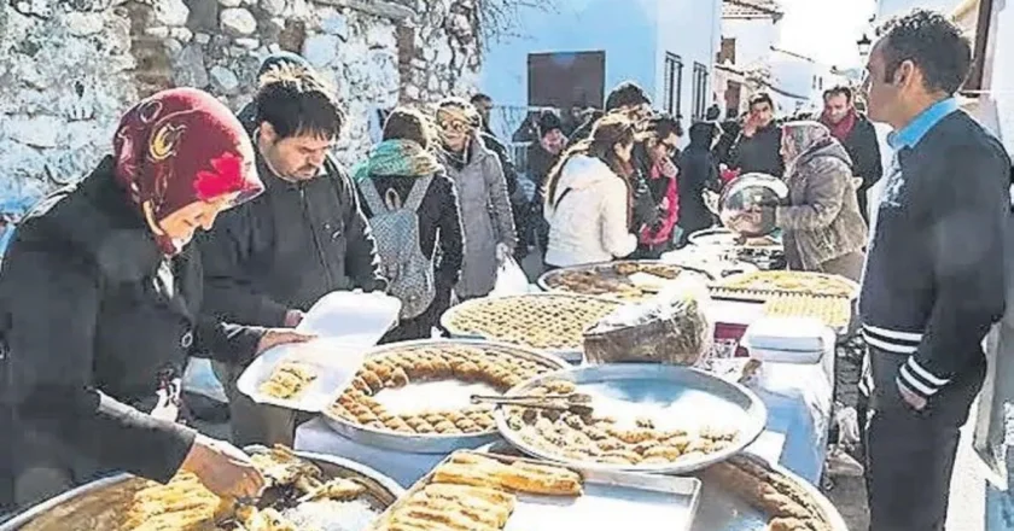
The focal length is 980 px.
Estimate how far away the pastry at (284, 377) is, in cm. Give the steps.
Endpoints: (263, 380), (315, 380)
True size: about 10.0 cm
Apparent size = 315 - 263 = 52 px
Distance = focal length * true size / apparent size = 980 * 10.0 / 52 = 188.5 cm
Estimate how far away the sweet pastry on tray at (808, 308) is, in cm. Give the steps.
Endpoints: (764, 304), (852, 314)
True size: about 28.4 cm
Apparent size = sqrt((852 - 764)^2 + (314 - 304)^2) = 89 px
Distance = focal length * true size / apparent size = 980 * 28.4 / 89 = 312.7 cm
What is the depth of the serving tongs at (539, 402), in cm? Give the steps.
Endpoints: (471, 395), (593, 408)
True size: about 23.1 cm
Apparent size = sqrt((593 - 471)^2 + (408 - 395)^2) = 123 px
Distance = focal length * true size / apparent size = 980 * 23.1 / 123 = 184.0 cm
